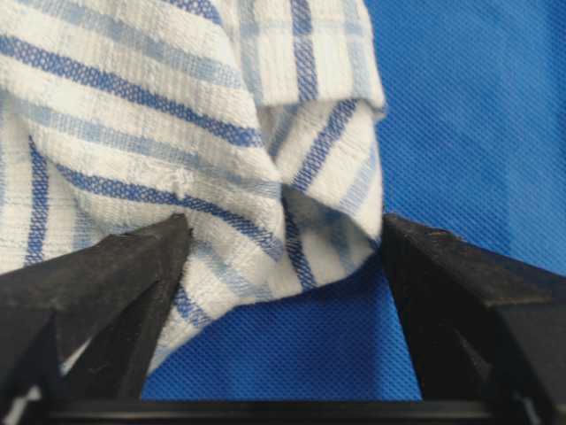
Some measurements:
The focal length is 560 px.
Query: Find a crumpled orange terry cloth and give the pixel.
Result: not in this picture
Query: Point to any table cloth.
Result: (478, 106)
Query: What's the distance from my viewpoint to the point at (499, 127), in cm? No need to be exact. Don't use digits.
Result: sixteen centimetres
